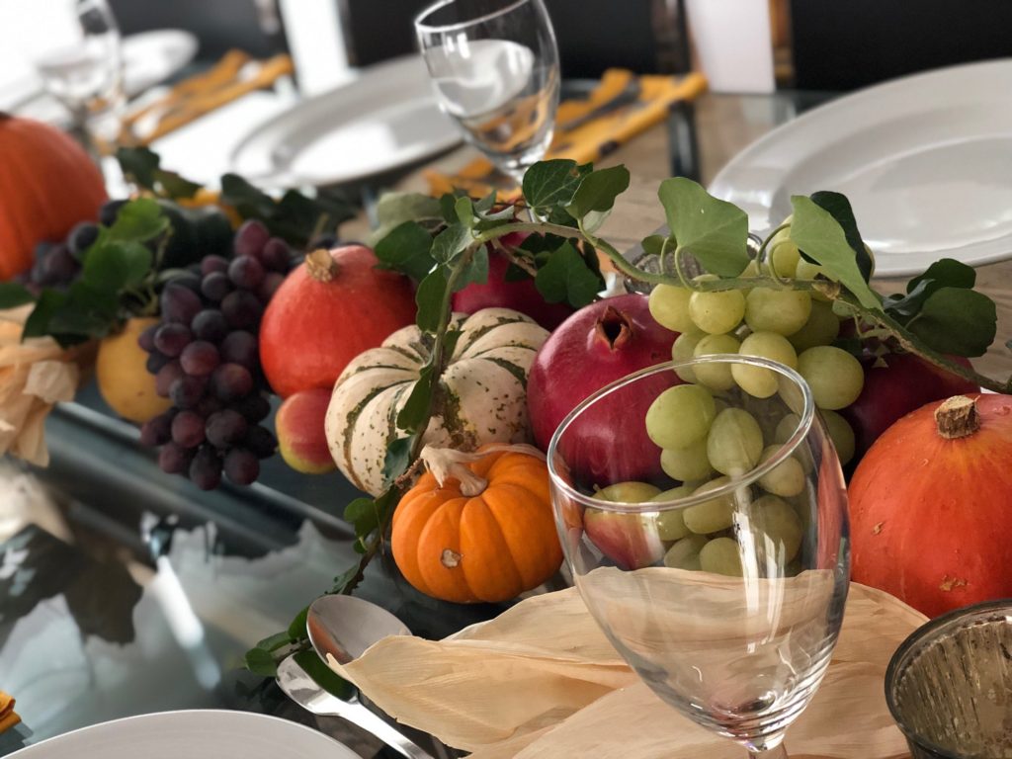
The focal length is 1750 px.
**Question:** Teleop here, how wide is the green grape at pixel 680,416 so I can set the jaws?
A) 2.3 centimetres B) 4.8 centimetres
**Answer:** A

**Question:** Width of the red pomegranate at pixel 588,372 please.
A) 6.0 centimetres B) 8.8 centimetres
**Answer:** B

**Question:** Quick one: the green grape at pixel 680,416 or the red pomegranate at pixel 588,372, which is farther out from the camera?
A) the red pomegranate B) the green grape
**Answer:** A

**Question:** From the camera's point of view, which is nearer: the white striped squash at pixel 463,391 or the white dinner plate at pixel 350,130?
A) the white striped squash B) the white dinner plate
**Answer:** A

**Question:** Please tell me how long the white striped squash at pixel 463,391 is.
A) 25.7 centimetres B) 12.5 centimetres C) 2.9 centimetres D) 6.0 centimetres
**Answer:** B

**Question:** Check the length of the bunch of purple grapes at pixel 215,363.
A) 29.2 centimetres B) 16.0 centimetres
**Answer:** B

